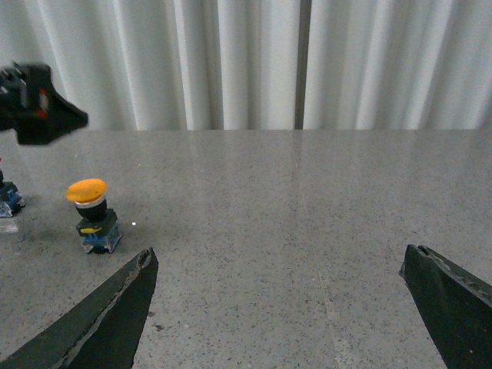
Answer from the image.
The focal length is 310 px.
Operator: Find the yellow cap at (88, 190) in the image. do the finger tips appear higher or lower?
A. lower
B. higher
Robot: A.
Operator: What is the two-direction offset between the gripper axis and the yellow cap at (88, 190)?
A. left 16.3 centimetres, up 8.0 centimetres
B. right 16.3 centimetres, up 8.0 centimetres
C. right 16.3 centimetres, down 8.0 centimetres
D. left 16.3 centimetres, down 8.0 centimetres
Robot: D.
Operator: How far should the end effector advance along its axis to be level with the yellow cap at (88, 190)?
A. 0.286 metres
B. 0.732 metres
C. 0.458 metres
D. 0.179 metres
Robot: D.
